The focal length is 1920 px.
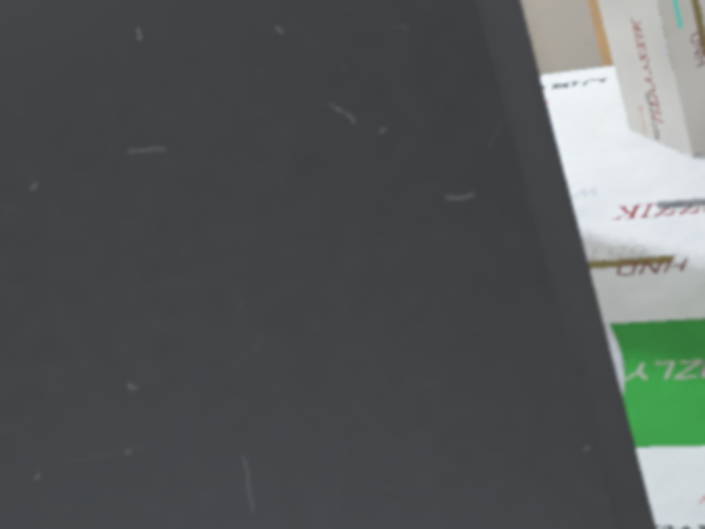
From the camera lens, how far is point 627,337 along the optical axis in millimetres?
824

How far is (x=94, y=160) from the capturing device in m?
0.419

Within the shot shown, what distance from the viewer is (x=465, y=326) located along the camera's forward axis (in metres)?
0.440

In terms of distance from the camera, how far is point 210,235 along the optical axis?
428 millimetres
